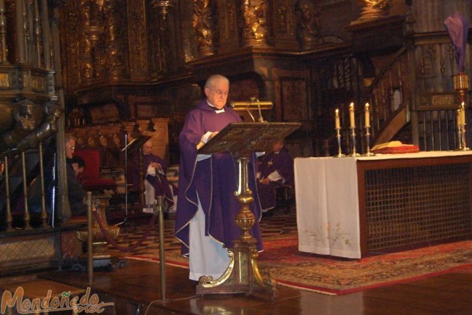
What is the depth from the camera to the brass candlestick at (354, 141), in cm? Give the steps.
Opposite edges: (354, 126), (355, 156)
Actual size across the line of sight ≈ 32.4 cm
Apparent size = √((355 − 354)² + (156 − 126)²) = 30 px
Focal length ≈ 790 px
Distance from the camera = focal length × actual size / apparent size = 790 × 32.4 / 30 = 853.2 cm
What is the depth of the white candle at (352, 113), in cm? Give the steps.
Opposite edges: (351, 102), (352, 128)
Actual size across the line of sight ≈ 27.7 cm
Apparent size = √((352 − 351)² + (128 − 102)²) = 26 px
Distance from the camera = focal length × actual size / apparent size = 790 × 27.7 / 26 = 841.7 cm
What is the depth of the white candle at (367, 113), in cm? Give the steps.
Opposite edges: (366, 102), (367, 127)
Actual size across the line of sight ≈ 26.8 cm
Apparent size = √((367 − 366)² + (127 − 102)²) = 25 px
Distance from the camera = focal length × actual size / apparent size = 790 × 26.8 / 25 = 846.9 cm
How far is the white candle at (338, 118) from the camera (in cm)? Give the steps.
Opposite edges: (336, 108), (338, 129)
Actual size across the line of sight ≈ 22.6 cm
Apparent size = √((338 − 336)² + (129 − 108)²) = 21 px
Distance from the camera = focal length × actual size / apparent size = 790 × 22.6 / 21 = 850.2 cm
